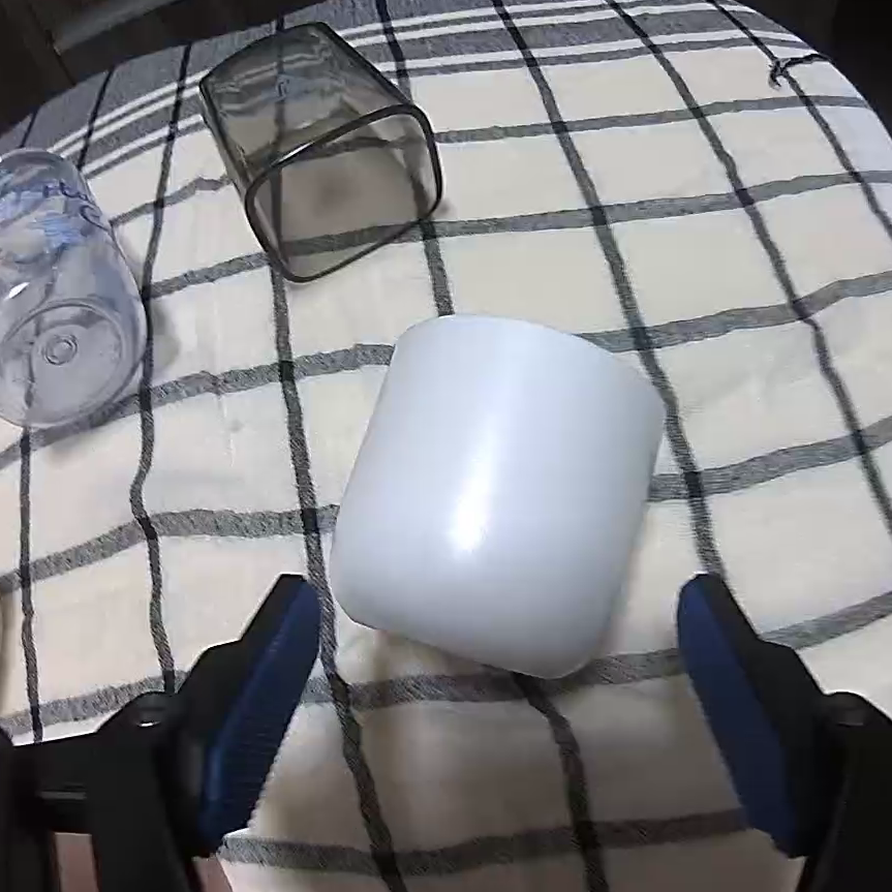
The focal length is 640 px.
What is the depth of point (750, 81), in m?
0.254
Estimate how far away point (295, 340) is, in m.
0.208
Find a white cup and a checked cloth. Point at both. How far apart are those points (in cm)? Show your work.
White cup: pixel (496, 492), depth ≈ 11.2 cm
Checked cloth: pixel (473, 860), depth ≈ 13.4 cm
Gap in the image plane ≈ 9.9 cm
Depth gap = 13.4 - 11.2 = 2.2 cm
Straight-line distance = √(gap in the image plane² + depth gap²) = √(9.9² + 2.2²) = 10.1 cm
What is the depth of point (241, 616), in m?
0.168
